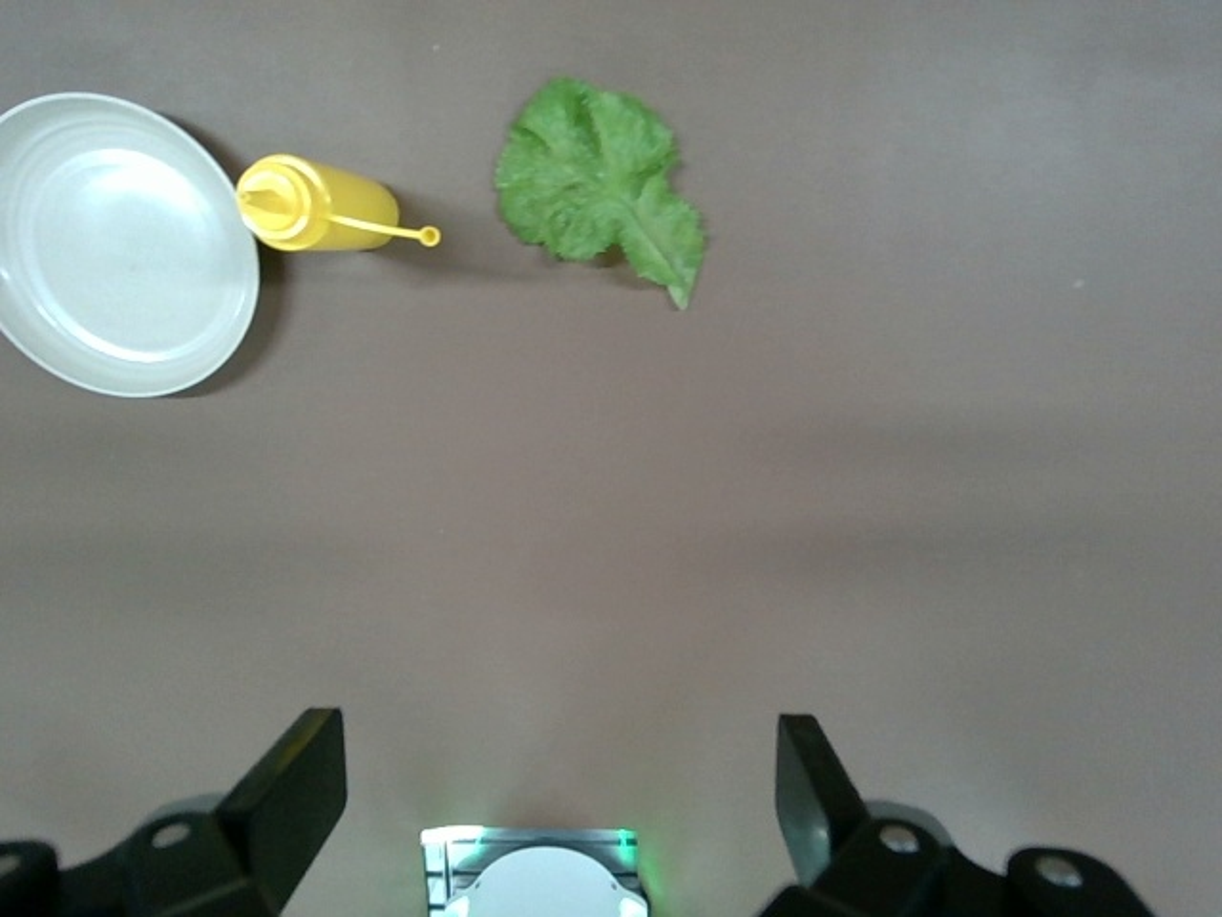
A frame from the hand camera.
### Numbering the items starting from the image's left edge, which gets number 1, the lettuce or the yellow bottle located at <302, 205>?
the yellow bottle

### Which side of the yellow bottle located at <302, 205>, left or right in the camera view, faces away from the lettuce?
left

